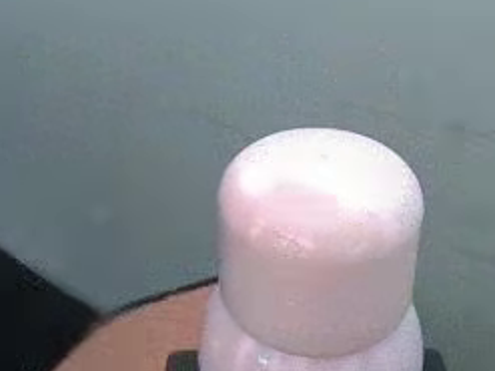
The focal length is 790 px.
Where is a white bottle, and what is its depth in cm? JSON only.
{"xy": [309, 339], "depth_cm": 12.2}
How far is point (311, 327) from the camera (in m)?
0.12
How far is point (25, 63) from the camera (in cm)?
62.7
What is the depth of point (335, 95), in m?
0.43
